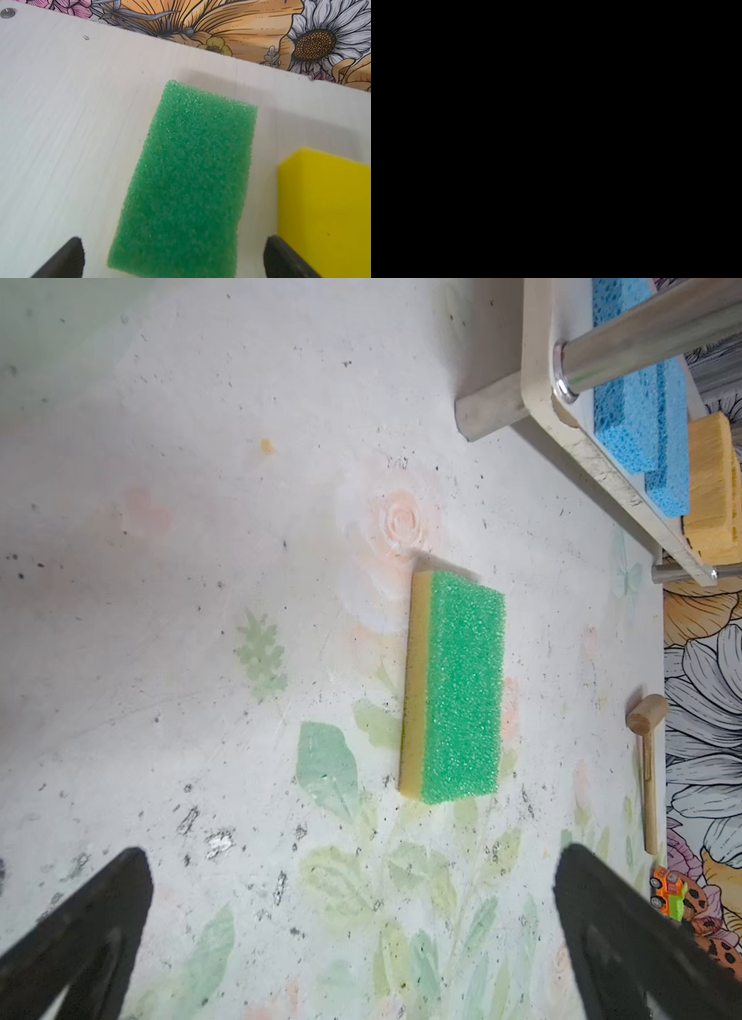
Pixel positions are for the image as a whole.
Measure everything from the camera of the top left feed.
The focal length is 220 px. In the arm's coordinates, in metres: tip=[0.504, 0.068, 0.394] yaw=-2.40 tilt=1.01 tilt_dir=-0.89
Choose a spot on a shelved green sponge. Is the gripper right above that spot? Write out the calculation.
Shelved green sponge: pixel (190, 187)
Where the gripper would land: (169, 251)
Error right in the image: about 0.012 m
Error up in the image: about 0.030 m
Image right, in the arm's axes = (cos(yaw), sin(yaw)) = (cos(-2.40), sin(-2.40)) = (-0.737, -0.675)
Image up, in the arm's axes = (-sin(yaw), cos(yaw)) = (0.675, -0.737)
Move = error right * image right + error up * image up = 0.012 * (-0.737, -0.675) + 0.030 * (0.675, -0.737) = (0.011, -0.030) m
Target = tip + move = (0.504, 0.068) + (0.011, -0.030) = (0.515, 0.038) m
Distance to move = sqrt(0.011^2 + (-0.030)^2) = 0.032 m
Lined up (within 0.02 m)? 0.032 >= 0.02, so no
